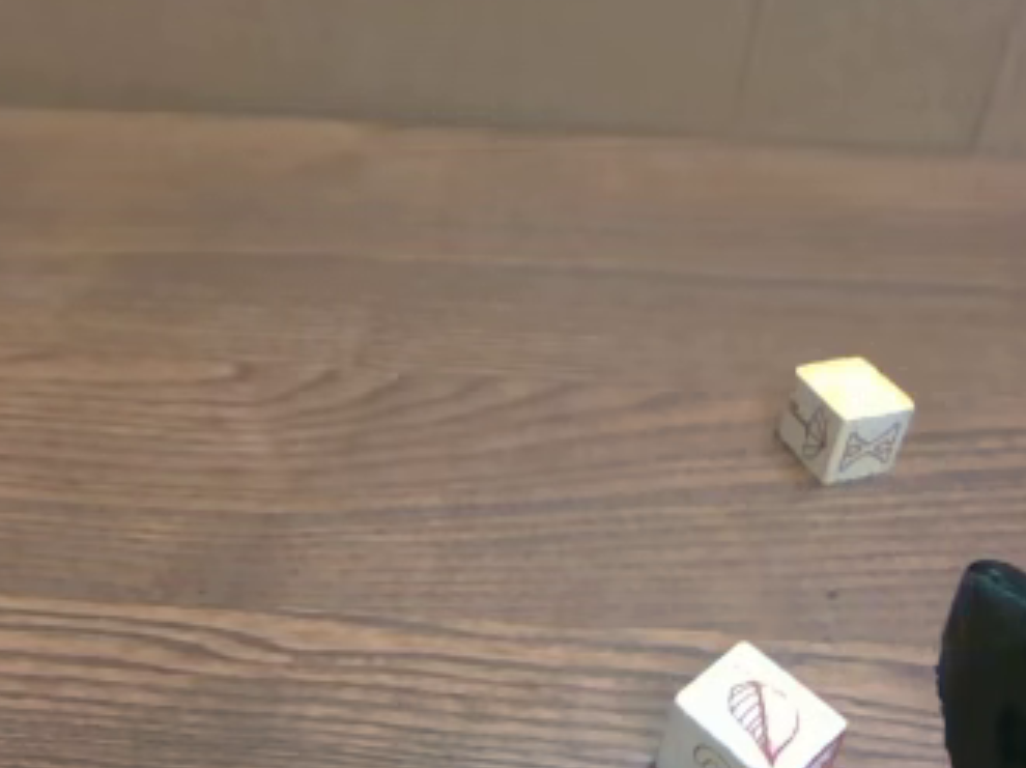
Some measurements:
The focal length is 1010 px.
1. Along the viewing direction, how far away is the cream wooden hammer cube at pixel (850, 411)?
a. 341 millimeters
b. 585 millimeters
a.
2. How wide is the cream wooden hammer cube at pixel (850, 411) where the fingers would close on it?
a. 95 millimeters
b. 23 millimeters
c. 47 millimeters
c.
